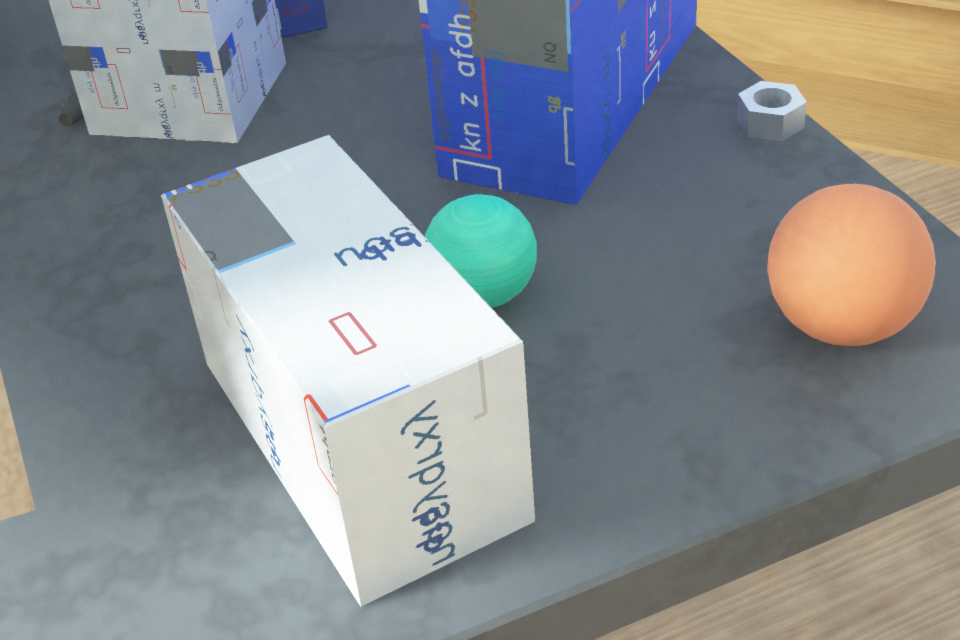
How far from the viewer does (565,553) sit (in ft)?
1.391

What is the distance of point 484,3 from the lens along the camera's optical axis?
0.520 metres

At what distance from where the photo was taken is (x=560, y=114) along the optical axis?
1.763ft

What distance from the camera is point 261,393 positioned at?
1.399 ft

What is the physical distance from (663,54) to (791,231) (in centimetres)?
19.0

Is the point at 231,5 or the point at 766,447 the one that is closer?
the point at 766,447

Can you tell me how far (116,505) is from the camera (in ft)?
1.487

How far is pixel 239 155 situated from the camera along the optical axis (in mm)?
611

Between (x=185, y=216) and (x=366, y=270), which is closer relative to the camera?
(x=366, y=270)

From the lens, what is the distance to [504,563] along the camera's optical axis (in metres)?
0.423

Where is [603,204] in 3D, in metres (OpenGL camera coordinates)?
(0.051, 0.048, -0.563)

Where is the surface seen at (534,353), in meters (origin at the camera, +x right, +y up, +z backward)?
(0.020, -0.012, -0.496)

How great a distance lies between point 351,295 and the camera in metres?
0.404

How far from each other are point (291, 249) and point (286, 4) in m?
0.294

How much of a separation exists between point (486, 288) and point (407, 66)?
0.673 ft

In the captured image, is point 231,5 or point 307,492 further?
point 231,5

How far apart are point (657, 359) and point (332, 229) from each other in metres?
0.132

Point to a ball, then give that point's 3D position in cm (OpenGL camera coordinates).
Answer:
[486, 245], at (0.2, 2.7, -48.8)

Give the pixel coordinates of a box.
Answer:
[357,363]
